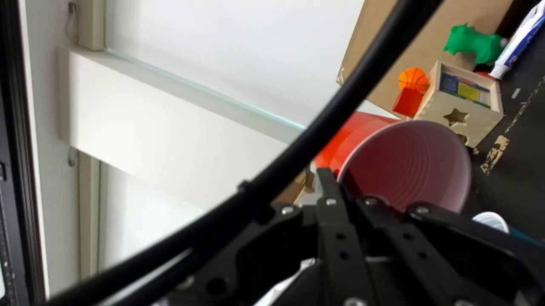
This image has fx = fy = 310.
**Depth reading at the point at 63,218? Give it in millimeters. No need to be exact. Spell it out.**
Two thousand three hundred ninety-two millimetres

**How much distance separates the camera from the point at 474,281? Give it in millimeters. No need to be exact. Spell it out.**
One hundred four millimetres

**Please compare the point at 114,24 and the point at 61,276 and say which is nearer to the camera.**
The point at 114,24

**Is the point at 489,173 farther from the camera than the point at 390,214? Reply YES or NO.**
YES

